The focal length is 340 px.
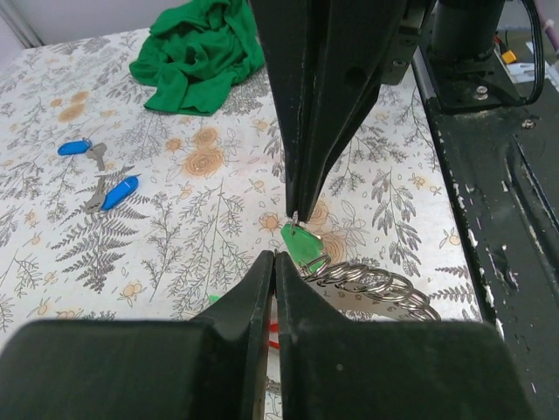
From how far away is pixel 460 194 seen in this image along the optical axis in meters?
0.281

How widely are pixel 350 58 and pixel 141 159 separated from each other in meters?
0.333

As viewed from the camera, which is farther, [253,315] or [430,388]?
[253,315]

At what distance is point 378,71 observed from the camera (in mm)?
144

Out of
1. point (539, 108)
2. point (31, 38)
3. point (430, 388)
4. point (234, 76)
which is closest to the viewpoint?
point (430, 388)

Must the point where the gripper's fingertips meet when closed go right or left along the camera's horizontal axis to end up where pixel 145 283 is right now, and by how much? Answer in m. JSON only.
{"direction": "left", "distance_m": 0.112}

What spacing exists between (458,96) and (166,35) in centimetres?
39.3

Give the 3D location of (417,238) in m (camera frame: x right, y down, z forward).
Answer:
(0.107, 0.019, 0.265)

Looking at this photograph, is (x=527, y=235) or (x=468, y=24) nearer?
(x=527, y=235)

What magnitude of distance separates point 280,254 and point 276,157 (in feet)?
0.723

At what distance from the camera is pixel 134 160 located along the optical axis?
39.1 cm

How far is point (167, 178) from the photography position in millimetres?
362

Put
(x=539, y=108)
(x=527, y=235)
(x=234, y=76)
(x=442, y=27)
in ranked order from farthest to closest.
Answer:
(x=234, y=76), (x=442, y=27), (x=539, y=108), (x=527, y=235)

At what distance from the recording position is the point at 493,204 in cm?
26.9

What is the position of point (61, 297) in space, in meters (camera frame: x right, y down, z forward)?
(-0.193, 0.072, 0.295)

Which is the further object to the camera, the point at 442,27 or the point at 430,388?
the point at 442,27

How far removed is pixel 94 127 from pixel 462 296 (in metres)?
0.467

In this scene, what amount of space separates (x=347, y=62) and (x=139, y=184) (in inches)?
12.05

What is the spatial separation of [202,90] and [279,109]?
0.338 metres

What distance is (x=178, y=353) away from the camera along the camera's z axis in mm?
32

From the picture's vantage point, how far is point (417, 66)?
39.3 cm

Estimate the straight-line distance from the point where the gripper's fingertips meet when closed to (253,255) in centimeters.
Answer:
13.8

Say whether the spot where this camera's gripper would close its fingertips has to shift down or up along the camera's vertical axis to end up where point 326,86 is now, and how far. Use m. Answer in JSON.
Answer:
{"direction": "up", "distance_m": 0.066}

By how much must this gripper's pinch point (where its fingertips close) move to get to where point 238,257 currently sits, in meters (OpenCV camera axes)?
(-0.032, 0.018, 0.136)

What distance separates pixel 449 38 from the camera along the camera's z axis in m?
0.355

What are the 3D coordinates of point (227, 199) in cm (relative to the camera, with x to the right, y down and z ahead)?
(-5.2, -1.4, 32.8)

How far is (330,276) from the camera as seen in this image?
0.490 feet
